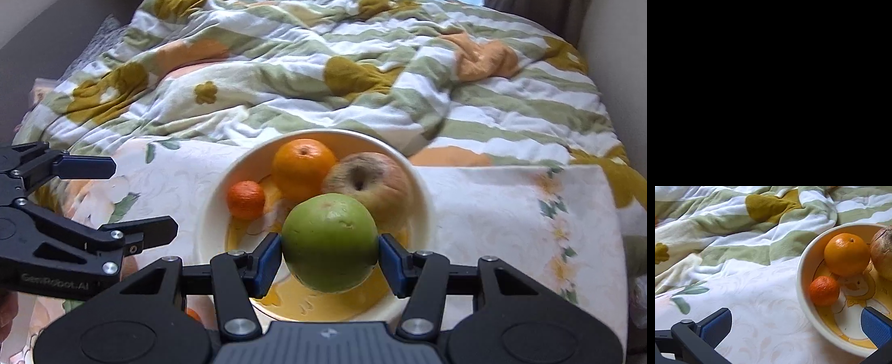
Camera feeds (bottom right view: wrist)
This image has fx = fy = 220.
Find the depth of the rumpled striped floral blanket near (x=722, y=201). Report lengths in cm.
Around 67.2 cm.
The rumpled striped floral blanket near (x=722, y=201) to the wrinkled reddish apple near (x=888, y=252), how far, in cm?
They're about 57.9 cm apart.
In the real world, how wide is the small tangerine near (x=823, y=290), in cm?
It measures about 3.6 cm.
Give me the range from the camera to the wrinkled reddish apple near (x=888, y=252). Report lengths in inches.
Somewhere near 9.6 in.
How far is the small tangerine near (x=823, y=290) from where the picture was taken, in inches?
Maybe 9.6 in.
